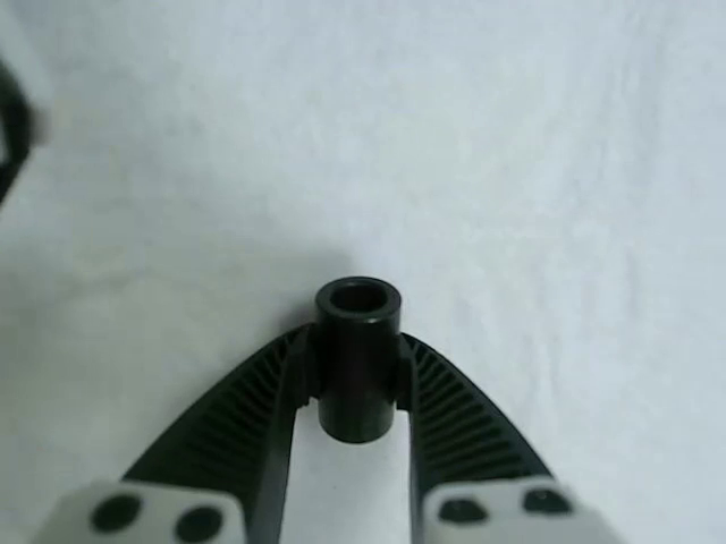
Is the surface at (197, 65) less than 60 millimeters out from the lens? No
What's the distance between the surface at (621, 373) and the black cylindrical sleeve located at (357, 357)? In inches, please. Approximately 2.7 inches
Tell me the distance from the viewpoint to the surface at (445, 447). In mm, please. Approximately 89 millimeters
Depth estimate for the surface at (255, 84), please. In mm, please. Approximately 119 millimeters
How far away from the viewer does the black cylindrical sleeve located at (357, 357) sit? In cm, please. Approximately 11.2 centimeters
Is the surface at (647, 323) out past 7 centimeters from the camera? Yes
